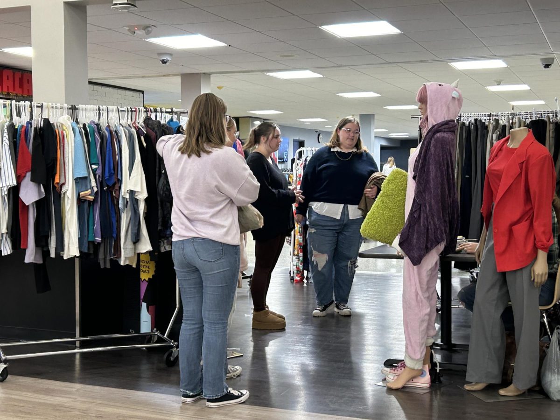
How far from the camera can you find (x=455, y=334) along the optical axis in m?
4.76

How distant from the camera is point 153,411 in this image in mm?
3127

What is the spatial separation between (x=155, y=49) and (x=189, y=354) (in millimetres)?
6391

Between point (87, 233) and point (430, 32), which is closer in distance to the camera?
point (87, 233)

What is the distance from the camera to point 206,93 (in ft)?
10.3

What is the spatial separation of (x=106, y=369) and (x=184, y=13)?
4.24m

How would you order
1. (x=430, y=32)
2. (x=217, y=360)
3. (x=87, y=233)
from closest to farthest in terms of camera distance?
(x=217, y=360) < (x=87, y=233) < (x=430, y=32)

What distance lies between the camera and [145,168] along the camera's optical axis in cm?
397

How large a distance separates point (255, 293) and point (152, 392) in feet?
5.02

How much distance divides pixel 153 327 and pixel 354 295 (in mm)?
2513

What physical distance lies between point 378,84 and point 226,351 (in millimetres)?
9461

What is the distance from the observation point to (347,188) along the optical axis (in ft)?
16.5

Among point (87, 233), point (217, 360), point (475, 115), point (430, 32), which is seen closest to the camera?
point (217, 360)

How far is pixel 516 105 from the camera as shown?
15.1 meters

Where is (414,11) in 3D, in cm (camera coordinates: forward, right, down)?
(652, 138, -205)

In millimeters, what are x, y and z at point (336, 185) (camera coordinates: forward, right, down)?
(5027, 447, -191)

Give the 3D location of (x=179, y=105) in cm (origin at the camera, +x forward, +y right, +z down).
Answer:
(1641, -261, -272)

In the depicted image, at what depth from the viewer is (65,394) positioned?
11.1ft

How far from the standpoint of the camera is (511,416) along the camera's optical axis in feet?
10.0

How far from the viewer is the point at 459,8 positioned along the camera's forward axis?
6.35 metres

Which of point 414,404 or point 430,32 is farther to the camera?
point 430,32

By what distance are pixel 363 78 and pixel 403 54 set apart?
2.33 meters

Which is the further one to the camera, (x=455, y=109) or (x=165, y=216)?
(x=165, y=216)
